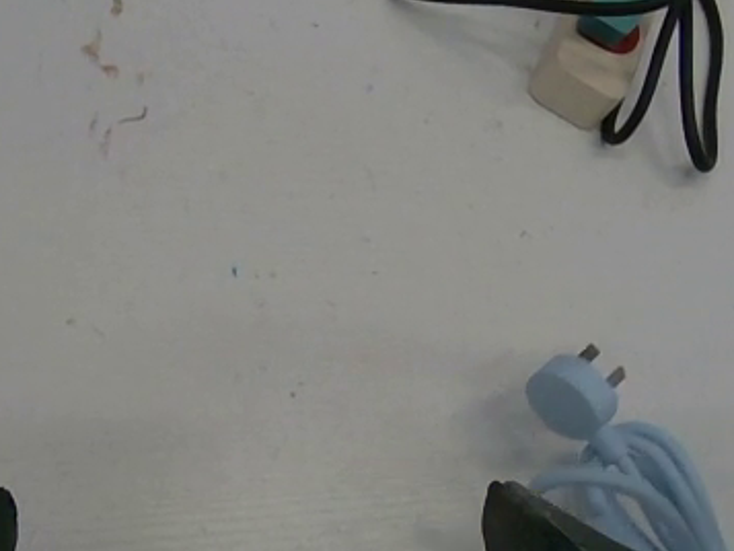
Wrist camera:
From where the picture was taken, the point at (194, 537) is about 12 inches away.
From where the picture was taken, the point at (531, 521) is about 5 inches away.
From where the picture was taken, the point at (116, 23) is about 16 inches away.
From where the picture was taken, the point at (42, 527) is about 12 inches away.
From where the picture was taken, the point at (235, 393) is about 13 inches away.
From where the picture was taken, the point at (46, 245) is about 13 inches away.
